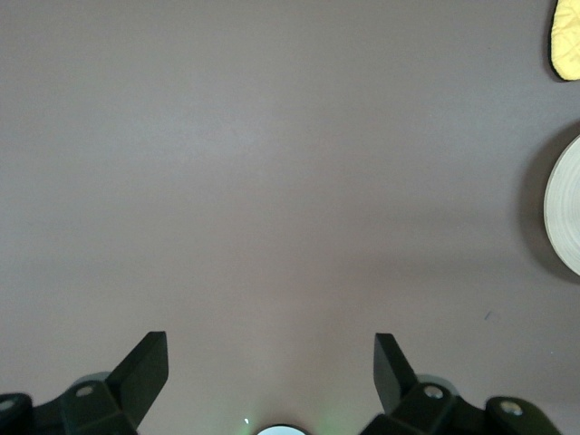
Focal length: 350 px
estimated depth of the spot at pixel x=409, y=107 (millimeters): 602
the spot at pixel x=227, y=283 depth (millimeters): 674
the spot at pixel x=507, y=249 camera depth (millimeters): 628
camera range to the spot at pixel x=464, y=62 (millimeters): 585
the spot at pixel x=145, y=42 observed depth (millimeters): 617
